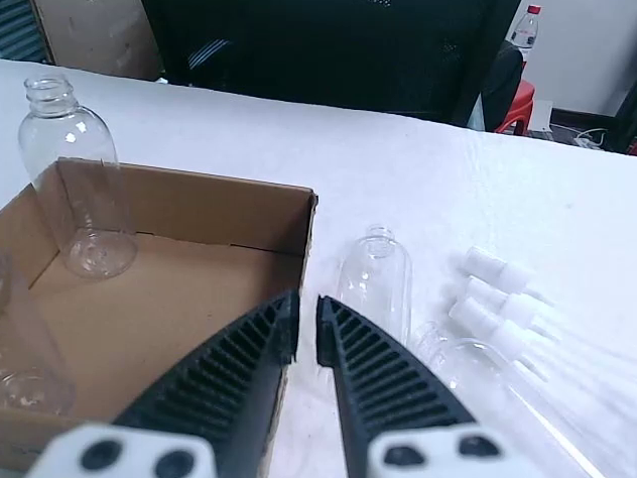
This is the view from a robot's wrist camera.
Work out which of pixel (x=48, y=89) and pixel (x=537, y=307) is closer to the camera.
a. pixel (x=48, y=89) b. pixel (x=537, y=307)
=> a.
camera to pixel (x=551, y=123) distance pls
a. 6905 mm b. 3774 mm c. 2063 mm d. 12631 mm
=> c.
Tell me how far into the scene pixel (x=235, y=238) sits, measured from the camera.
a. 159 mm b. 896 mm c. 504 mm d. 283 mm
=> d.
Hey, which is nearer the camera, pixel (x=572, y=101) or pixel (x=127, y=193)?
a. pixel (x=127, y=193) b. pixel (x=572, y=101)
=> a.
